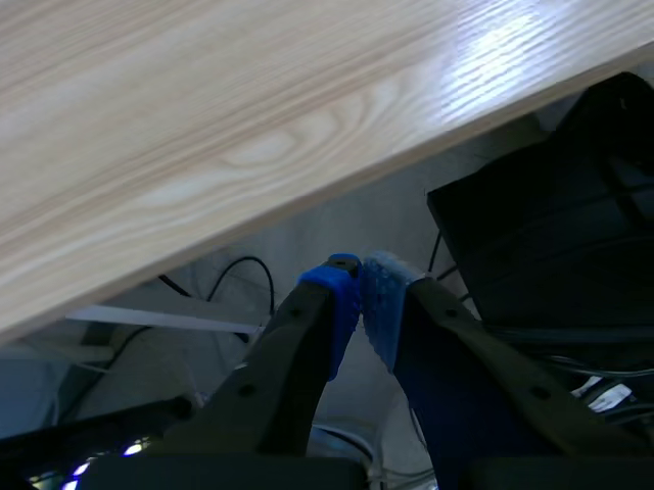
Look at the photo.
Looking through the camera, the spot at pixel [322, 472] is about 4.4 cm away.
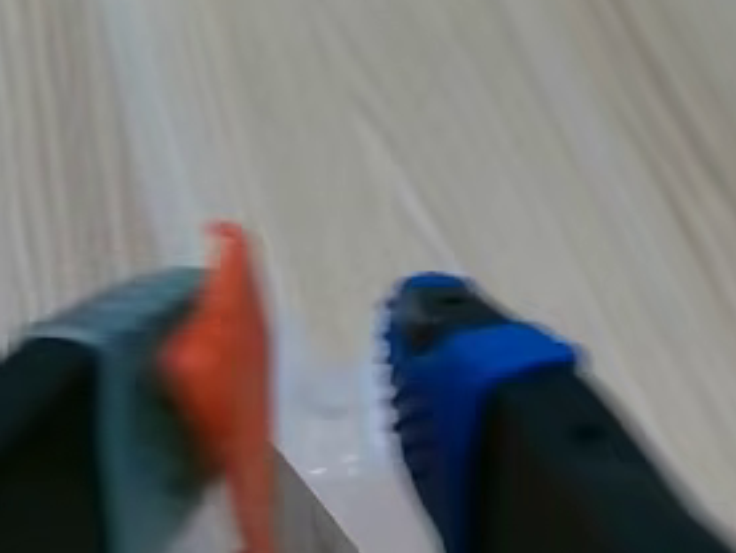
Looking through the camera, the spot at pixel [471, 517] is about 10.3 cm away.
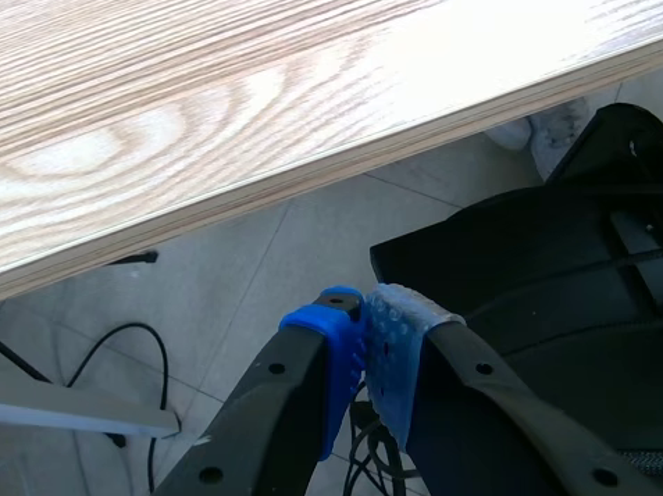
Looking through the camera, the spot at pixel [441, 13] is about 17.1 cm away.
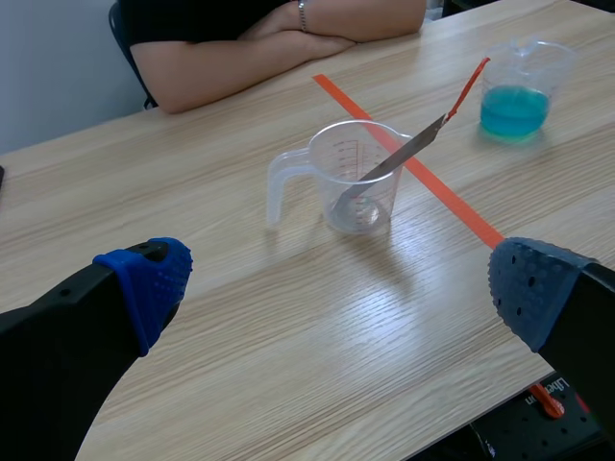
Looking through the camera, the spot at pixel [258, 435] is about 28.1 cm away.
